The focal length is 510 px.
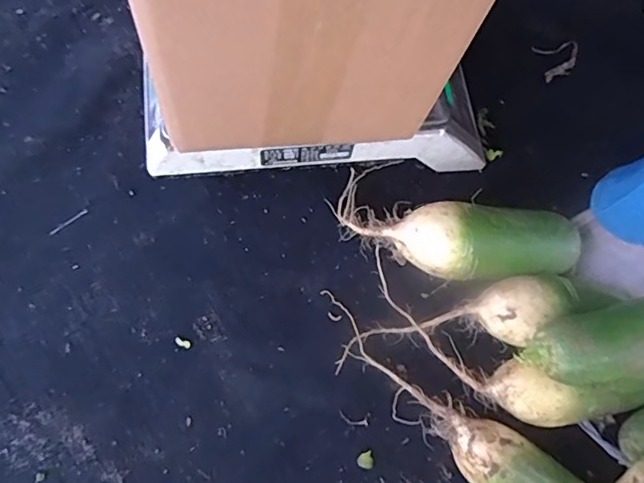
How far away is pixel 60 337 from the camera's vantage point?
1.417ft

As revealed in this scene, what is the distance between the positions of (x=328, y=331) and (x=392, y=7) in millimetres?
277

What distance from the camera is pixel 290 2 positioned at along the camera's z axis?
0.795 feet

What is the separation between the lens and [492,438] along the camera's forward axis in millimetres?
393

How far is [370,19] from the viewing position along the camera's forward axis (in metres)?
0.260

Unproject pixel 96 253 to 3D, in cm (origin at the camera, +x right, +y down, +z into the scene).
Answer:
(-20.0, 1.0, 45.5)

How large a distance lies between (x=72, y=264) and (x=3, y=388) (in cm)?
11.2

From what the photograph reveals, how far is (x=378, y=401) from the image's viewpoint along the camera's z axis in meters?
0.435

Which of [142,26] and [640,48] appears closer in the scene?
[142,26]

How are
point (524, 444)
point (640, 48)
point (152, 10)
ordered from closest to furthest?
point (152, 10) → point (524, 444) → point (640, 48)

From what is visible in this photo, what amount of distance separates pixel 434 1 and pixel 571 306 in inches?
10.88

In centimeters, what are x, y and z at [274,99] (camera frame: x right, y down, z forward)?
(-2.9, -8.7, 31.5)

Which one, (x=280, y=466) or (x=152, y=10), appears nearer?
(x=152, y=10)

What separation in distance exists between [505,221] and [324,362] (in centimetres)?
19.6

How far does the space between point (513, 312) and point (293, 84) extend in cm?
25.4

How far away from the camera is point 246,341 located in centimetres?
44.3

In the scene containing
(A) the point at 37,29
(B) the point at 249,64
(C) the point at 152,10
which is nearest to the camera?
(C) the point at 152,10

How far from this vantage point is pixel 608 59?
2.030 feet

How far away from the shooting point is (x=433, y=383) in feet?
1.447

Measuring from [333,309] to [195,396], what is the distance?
13.7cm

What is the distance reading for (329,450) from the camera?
423 millimetres

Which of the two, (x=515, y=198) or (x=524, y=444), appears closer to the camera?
(x=524, y=444)

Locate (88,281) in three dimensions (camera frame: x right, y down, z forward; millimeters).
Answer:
(-203, 34, 447)
